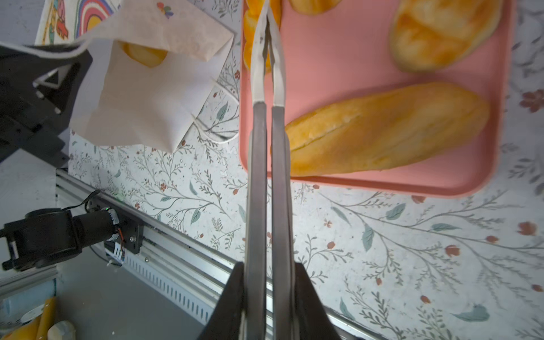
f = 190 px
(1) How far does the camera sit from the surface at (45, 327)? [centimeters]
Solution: Close to 53.8 centimeters.
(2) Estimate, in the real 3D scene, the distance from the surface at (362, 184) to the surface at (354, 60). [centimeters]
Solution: About 13.2 centimeters, straight-line.
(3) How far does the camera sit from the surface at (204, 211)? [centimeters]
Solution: Looks like 32.4 centimeters.
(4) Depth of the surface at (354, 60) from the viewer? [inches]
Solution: Approximately 8.5 inches.
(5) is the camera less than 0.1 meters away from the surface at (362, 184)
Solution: no
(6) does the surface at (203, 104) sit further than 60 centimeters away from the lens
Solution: no
